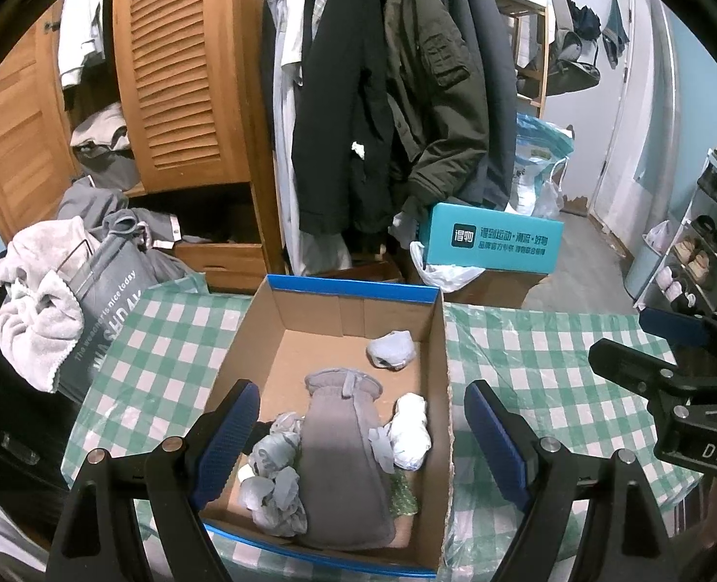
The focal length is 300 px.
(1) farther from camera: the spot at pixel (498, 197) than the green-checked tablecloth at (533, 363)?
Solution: yes
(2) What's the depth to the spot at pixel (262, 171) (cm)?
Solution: Roughly 72.9 centimetres.
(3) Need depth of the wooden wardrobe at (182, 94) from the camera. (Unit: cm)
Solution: It's roughly 51.9 centimetres from the lens.
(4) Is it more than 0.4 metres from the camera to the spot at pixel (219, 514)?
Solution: no
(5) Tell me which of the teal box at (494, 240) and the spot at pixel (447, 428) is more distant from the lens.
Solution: The teal box at (494, 240) sits farther back.
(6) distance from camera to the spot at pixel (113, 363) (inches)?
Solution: 14.7 inches.
